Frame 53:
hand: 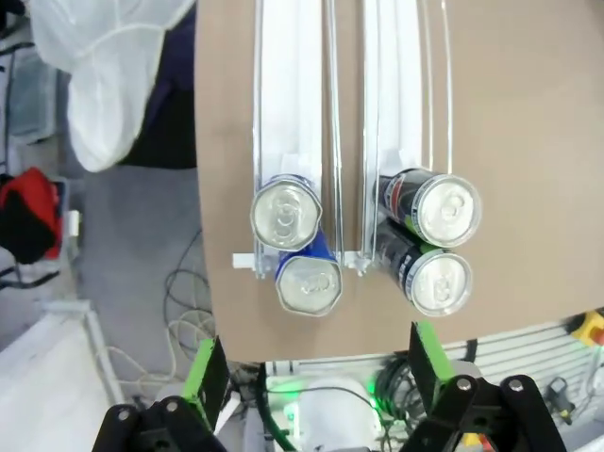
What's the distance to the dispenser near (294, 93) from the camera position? ~34.7 cm
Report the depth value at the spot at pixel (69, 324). ~129.2 cm
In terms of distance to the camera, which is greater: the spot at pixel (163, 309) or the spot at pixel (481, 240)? the spot at pixel (163, 309)
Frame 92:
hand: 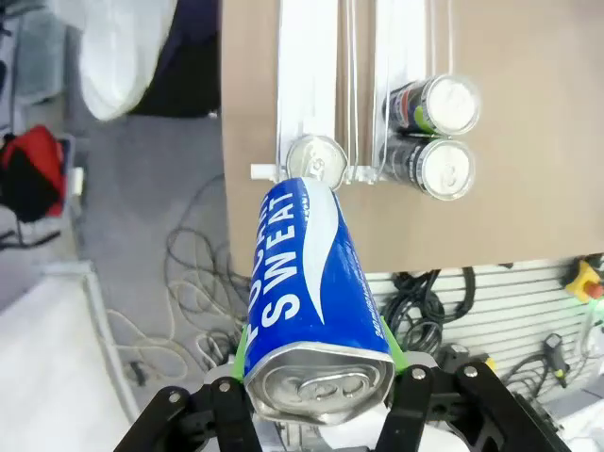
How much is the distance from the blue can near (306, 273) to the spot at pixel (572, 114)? ~56.5 cm
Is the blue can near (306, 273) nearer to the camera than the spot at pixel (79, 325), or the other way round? the blue can near (306, 273)
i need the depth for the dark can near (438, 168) ~28.3 cm
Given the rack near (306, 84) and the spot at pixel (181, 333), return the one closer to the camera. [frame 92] the rack near (306, 84)
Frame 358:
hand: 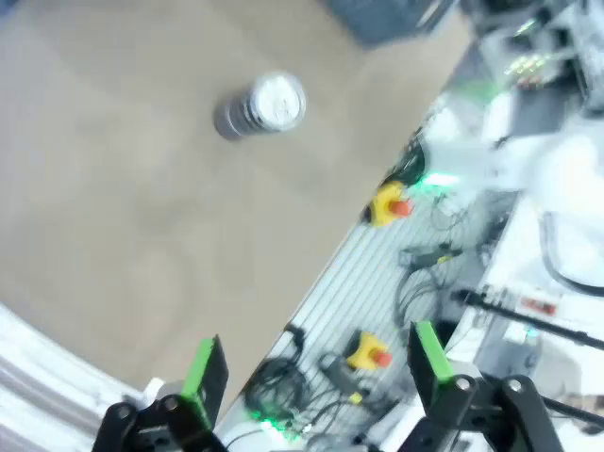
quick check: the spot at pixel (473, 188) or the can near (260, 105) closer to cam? the can near (260, 105)
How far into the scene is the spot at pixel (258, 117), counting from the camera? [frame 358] ~31.5 cm
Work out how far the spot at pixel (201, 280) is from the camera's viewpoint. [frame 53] ~136.5 cm
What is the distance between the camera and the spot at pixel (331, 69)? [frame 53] ~34.7 cm
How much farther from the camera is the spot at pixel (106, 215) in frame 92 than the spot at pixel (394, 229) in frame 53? 99.2 cm
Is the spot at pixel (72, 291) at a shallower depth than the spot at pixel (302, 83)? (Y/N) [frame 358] Y
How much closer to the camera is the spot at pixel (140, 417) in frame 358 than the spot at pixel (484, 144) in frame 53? 28.5 cm
